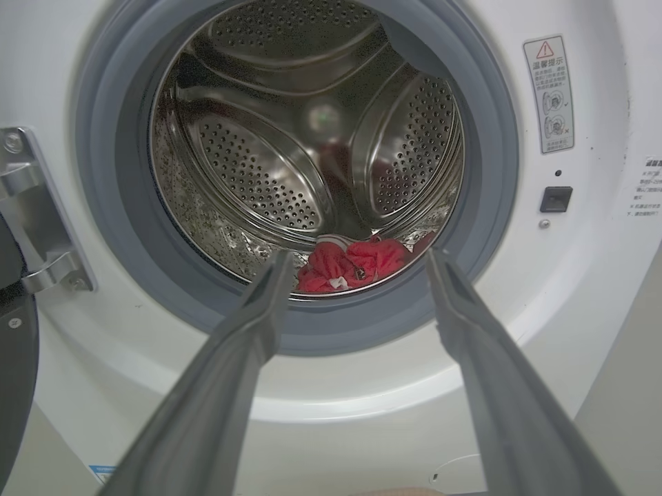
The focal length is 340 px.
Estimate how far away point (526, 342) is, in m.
0.330
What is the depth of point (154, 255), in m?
0.297
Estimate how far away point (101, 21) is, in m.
0.208
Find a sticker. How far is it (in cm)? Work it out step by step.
Position in the image: (549, 94)
Edges: (542, 38), (562, 150)
Apparent size = sqrt((562 - 542)^2 + (150 - 38)^2) = 114 px
Physical size: about 8.2 cm
Depth = focal length * physical size / apparent size = 340 * 8.2 / 114 = 24.5 cm
